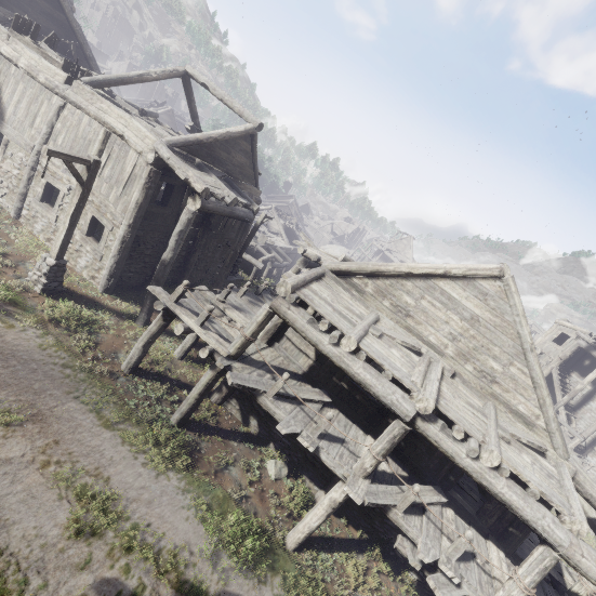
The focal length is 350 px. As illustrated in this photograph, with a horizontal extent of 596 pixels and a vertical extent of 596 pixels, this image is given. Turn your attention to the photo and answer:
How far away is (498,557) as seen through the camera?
351 inches

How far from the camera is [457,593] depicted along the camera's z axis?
297 inches

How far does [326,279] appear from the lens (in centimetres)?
1083

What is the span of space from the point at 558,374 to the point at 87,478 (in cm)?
3187

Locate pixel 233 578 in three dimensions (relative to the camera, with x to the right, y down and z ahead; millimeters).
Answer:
(-1426, 6196, 7411)

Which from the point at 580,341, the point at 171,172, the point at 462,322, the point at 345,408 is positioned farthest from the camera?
the point at 580,341

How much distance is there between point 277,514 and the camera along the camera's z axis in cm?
968

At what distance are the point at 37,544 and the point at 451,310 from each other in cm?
1076

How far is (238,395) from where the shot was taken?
12.0 meters

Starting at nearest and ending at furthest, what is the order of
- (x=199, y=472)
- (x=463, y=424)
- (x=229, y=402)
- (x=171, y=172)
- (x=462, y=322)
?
(x=463, y=424)
(x=199, y=472)
(x=462, y=322)
(x=229, y=402)
(x=171, y=172)

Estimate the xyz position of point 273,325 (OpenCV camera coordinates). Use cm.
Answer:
(-80, 90, 1128)

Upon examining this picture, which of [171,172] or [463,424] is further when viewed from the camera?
[171,172]

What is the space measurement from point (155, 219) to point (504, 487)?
14285 mm

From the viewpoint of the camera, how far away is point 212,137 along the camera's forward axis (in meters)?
14.3

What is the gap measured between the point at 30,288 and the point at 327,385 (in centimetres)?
1020

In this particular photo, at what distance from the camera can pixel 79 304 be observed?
12.1 meters

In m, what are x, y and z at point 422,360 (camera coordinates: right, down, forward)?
(3.47, 1.76, 9.53)

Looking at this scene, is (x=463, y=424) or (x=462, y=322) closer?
(x=463, y=424)

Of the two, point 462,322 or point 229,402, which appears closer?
point 462,322

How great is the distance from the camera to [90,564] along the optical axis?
20.5 feet

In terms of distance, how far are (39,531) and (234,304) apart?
812 cm

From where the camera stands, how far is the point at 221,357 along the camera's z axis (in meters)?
9.46

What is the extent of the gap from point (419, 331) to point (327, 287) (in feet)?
10.2
